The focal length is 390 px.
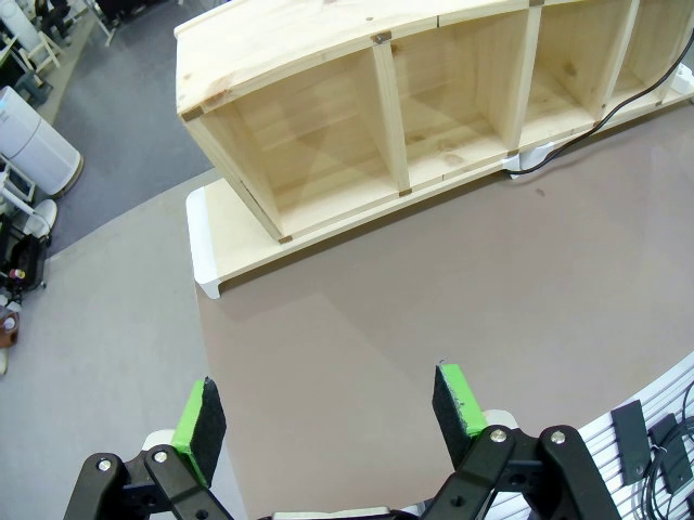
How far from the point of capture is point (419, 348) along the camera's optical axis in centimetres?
53.8

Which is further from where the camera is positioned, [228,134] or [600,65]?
[600,65]

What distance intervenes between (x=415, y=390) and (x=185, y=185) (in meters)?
1.722

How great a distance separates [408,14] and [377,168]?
27.7 cm

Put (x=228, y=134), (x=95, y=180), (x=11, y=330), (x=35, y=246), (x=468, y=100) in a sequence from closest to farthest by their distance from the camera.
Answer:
(x=228, y=134) → (x=468, y=100) → (x=11, y=330) → (x=35, y=246) → (x=95, y=180)

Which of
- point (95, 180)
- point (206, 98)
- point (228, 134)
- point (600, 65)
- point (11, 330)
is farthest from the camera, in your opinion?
point (95, 180)

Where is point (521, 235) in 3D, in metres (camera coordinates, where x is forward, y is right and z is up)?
(0.571, 0.271, 0.047)

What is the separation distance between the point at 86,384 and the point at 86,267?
64.8cm

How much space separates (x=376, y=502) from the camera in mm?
462

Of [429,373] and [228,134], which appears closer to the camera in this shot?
[228,134]

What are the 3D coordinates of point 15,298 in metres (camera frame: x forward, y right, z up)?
(1.790, -2.029, -0.201)

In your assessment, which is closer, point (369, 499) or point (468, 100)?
point (369, 499)

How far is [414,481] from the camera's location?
1.524 feet

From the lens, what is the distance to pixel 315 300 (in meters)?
0.601

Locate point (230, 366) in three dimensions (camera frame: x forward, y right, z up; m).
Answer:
(0.586, -0.182, -0.159)

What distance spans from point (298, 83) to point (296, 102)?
0.034 metres

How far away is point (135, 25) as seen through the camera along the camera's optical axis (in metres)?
3.038

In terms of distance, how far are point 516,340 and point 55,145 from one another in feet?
8.553

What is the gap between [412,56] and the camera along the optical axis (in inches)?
22.19

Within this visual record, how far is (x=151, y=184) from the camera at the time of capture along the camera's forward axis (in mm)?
1925

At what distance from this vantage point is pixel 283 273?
0.630m

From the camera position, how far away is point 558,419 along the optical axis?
45.3cm

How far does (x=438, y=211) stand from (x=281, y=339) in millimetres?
318
